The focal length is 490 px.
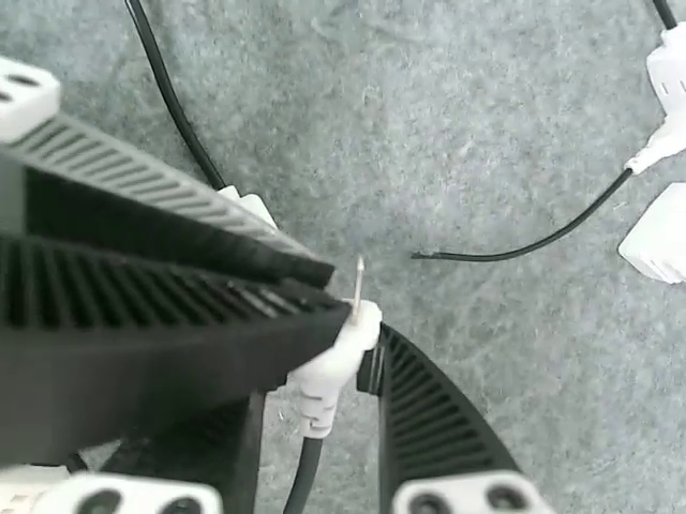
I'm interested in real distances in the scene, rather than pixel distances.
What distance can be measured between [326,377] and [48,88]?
8.9 cm

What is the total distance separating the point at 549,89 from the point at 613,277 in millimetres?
113

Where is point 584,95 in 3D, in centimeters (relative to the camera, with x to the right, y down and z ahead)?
(12.7, -8.3, 25.4)

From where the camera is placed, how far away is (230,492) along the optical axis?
0.08 m

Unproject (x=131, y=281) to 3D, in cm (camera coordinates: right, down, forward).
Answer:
(-3.0, 0.4, 7.1)

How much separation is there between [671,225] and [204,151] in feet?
0.84

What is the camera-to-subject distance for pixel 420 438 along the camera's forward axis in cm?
9.4

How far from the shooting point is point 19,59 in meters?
0.20

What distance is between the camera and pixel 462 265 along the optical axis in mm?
254

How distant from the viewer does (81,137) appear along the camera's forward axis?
9.7 cm

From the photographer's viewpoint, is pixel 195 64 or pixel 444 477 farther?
pixel 195 64

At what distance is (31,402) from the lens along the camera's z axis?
5.3 centimetres

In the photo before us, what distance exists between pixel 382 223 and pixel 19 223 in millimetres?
176

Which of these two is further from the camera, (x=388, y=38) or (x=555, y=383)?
(x=555, y=383)

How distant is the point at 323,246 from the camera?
0.24 meters

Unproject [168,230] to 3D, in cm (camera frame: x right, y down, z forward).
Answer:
(-3.1, -0.5, 8.9)

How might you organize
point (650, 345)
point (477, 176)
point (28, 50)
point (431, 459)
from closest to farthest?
point (431, 459)
point (28, 50)
point (477, 176)
point (650, 345)

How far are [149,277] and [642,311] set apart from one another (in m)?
0.30

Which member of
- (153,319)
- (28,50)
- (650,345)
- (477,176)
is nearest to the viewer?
(153,319)

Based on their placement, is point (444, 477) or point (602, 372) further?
point (602, 372)

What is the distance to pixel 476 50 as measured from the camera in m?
0.24

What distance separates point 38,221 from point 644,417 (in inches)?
13.91

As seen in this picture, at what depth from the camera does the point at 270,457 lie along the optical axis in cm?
25.5
